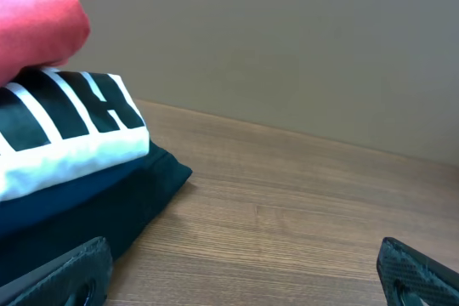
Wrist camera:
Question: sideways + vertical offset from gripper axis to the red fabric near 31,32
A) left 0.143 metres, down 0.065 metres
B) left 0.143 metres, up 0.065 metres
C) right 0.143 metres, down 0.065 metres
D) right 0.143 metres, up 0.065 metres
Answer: B)

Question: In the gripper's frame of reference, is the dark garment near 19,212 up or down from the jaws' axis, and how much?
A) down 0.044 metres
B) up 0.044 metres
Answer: A)

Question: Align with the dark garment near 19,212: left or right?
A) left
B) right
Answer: A)

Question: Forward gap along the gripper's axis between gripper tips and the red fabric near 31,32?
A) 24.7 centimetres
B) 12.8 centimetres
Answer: B)

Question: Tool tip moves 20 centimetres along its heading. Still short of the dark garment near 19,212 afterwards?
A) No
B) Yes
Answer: A)

